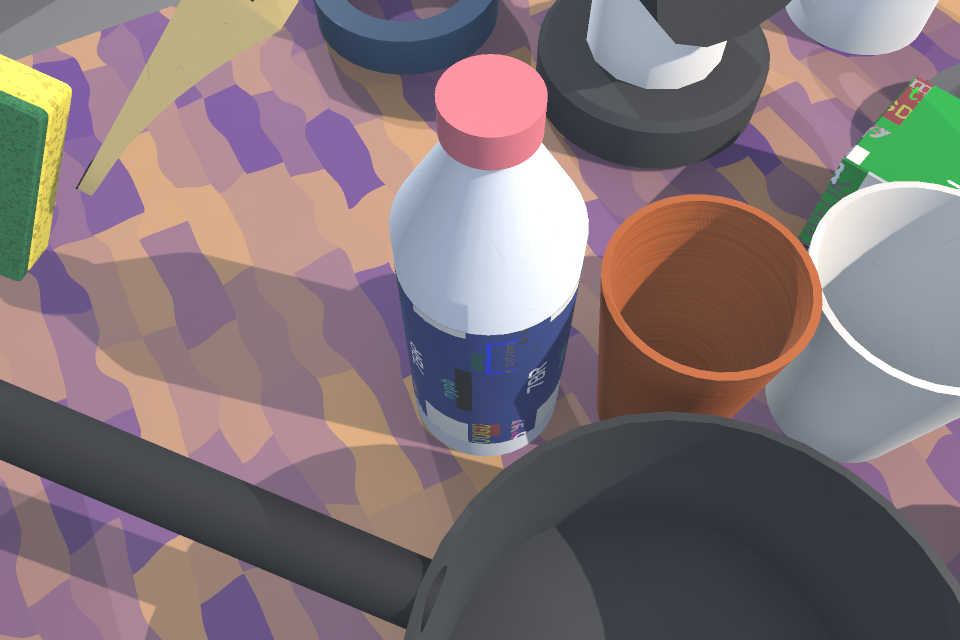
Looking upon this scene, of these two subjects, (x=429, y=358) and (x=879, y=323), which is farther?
(x=879, y=323)

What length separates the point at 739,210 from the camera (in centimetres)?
30.8

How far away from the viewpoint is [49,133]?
0.314 meters

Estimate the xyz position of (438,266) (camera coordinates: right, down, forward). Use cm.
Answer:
(-1.2, -1.6, 25.7)

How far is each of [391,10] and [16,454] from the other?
1.155 ft

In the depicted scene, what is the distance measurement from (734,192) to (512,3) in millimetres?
182

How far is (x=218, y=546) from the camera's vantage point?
25.4cm

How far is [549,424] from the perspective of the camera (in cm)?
37.9

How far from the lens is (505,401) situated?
323mm

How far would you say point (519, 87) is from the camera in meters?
0.228

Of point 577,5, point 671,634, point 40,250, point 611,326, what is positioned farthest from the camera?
point 577,5

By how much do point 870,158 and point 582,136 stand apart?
14.2 centimetres

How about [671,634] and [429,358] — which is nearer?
[429,358]

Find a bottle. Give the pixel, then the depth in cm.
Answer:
(488, 260), 25.1 cm

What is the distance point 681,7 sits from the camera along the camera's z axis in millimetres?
358

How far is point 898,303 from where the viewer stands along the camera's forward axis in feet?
1.200

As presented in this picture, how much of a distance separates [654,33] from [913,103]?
11.9cm

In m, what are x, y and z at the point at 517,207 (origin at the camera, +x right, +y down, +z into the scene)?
(0.011, -0.032, 0.243)
